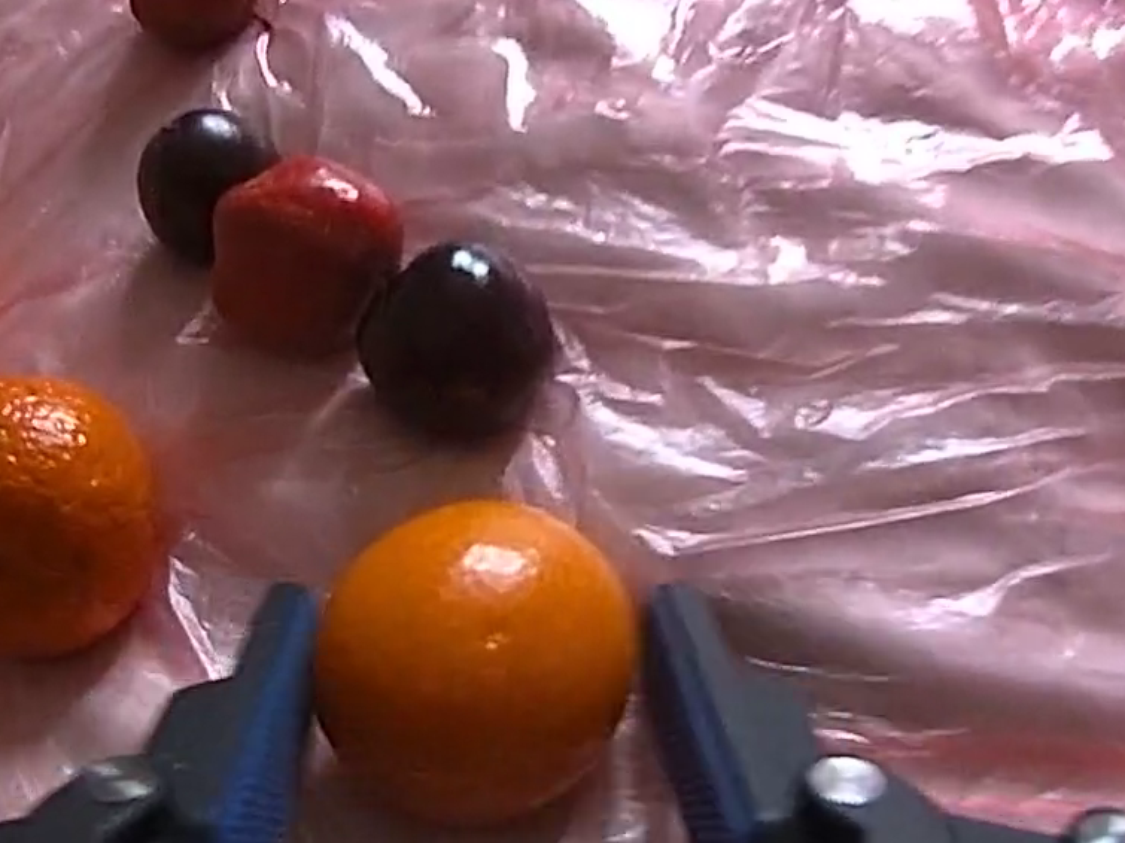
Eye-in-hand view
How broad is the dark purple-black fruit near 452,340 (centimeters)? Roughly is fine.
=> 3 cm
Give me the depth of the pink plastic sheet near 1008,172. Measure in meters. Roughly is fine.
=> 0.15 m
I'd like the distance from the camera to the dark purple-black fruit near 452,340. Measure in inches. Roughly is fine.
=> 5 in
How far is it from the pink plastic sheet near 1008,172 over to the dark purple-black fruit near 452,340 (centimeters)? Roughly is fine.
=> 11 cm
